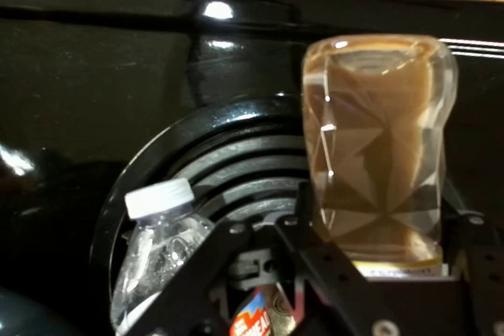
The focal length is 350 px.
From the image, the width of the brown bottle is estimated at 5.8 centimetres.
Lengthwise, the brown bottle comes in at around 9.6 centimetres.
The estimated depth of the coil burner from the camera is 19.9 centimetres.
